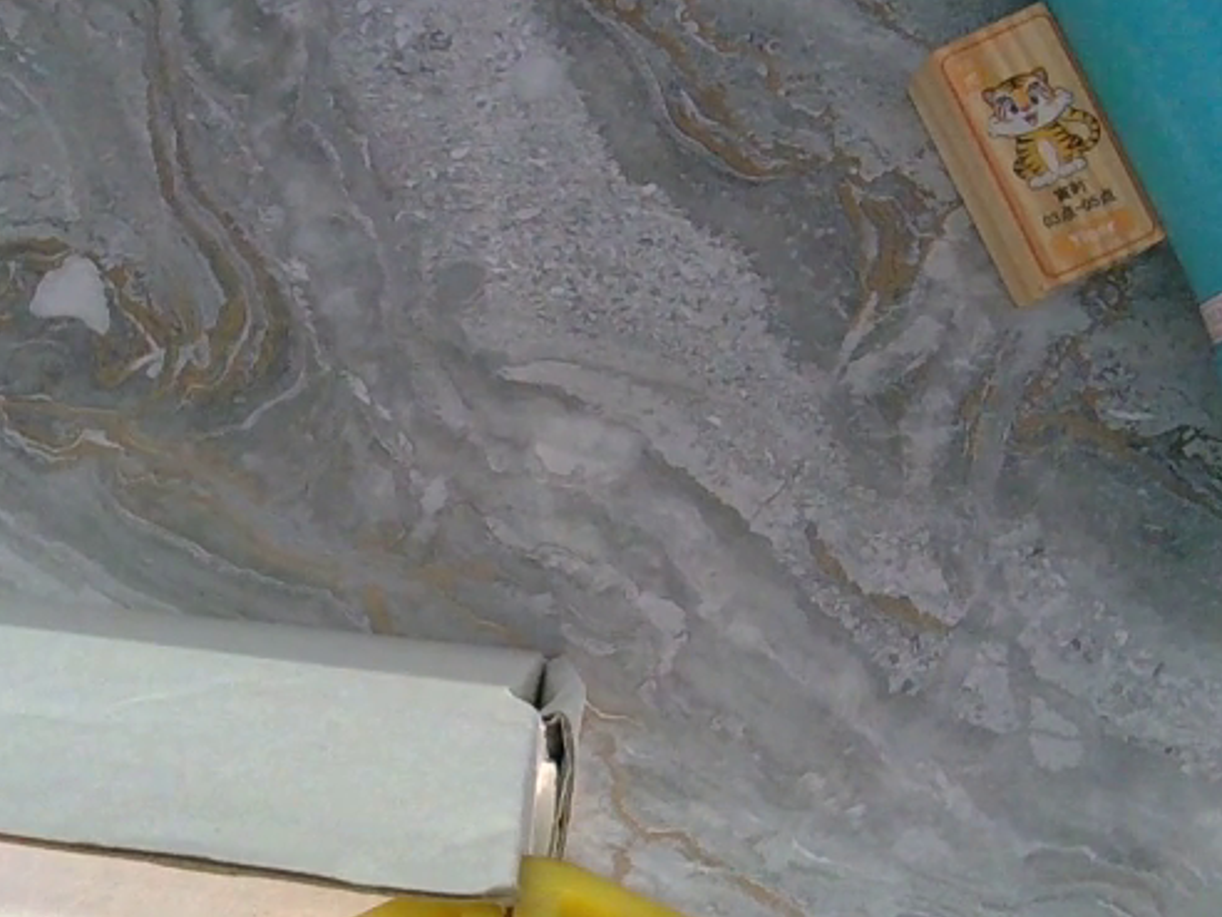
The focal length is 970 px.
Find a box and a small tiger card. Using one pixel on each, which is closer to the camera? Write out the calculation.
Box: at (120, 779), depth ≈ 9.1 cm
Small tiger card: at (1029, 150), depth ≈ 21.2 cm
Compare the depths: 9.1 < 21.2
Answer: box
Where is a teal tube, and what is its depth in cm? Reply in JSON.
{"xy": [1173, 33], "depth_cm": 19.6}
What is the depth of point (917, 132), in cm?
22.8
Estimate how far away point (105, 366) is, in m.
0.240
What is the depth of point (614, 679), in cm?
22.6
